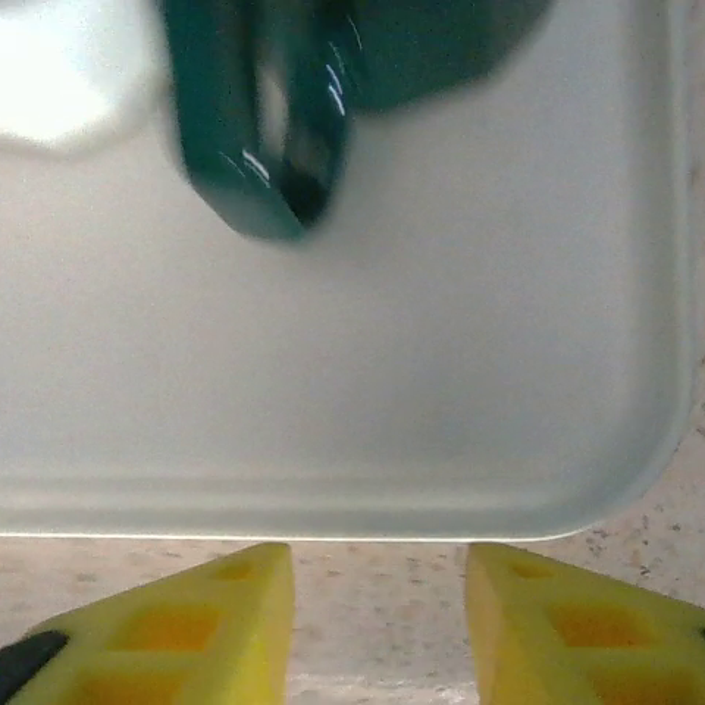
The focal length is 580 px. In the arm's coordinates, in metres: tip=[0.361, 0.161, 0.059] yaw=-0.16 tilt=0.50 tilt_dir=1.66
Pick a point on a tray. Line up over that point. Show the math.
Tray: pixel (464, 366)
Spot straight below the gripper: (403, 510)
Offset right in the image ≈ 0.015 m
Offset up in the image ≈ 0.034 m
Image right, in the arm's axes = (cos(yaw), sin(yaw)) = (cos(-0.16), sin(-0.16)) = (0.987, -0.159)
Image up, in the arm's axes = (-sin(yaw), cos(yaw)) = (0.159, 0.987)
Move = offset right · image right + offset up · image up = 0.015 · (0.987, -0.159) + 0.034 · (0.159, 0.987) = (0.020, 0.031) m
Target = tip + move = (0.361, 0.161) + (0.020, 0.031) = (0.381, 0.192) m
Distance to move = √(0.020² + 0.031²) = 0.037 m
Lined up before moving (within 0.02 m)? 0.037 ≥ 0.02, so no
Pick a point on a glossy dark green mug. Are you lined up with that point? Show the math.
Glossy dark green mug: pixel (341, 58)
Spot straight below the gripper: (403, 510)
Offset right in the image ≈ -0.006 m
Offset up in the image ≈ 0.085 m
Image right, in the arm's axes = (cos(yaw), sin(yaw)) = (cos(-0.16), sin(-0.16)) = (0.987, -0.159)
Image up, in the arm's axes = (-sin(yaw), cos(yaw)) = (0.159, 0.987)
Move = offset right · image right + offset up · image up = -0.006 · (0.987, -0.159) + 0.085 · (0.159, 0.987) = (0.008, 0.085) m
Target = tip + move = (0.361, 0.161) + (0.008, 0.085) = (0.369, 0.246) m
Distance to move = √(0.008² + 0.085²) = 0.085 m
Lined up (within 0.02 m)? 0.085 ≥ 0.02, so no
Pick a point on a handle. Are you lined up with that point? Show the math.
Handle: pixel (272, 197)
Spot straight below the gripper: (403, 510)
Offset right in the image ≈ -0.016 m
Offset up in the image ≈ 0.060 m
Image right, in the arm's axes = (cos(yaw), sin(yaw)) = (cos(-0.16), sin(-0.16)) = (0.987, -0.159)
Image up, in the arm's axes = (-sin(yaw), cos(yaw)) = (0.159, 0.987)
Move = offset right · image right + offset up · image up = -0.016 · (0.987, -0.159) + 0.060 · (0.159, 0.987) = (-0.006, 0.062) m
Target = tip + move = (0.361, 0.161) + (-0.006, 0.062) = (0.355, 0.223) m
Distance to move = √((-0.006)² + 0.062²) = 0.062 m
Lined up (within 0.02 m)? 0.062 ≥ 0.02, so no
